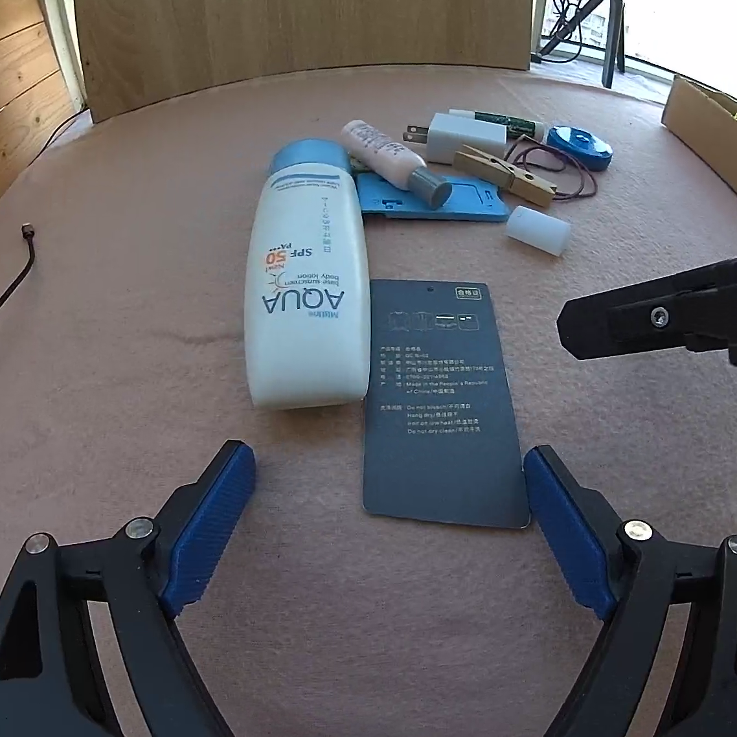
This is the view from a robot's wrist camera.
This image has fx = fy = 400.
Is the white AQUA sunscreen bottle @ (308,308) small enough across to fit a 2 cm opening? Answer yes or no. no
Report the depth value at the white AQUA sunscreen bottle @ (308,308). 12.8 cm
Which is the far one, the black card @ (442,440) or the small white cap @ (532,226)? the small white cap
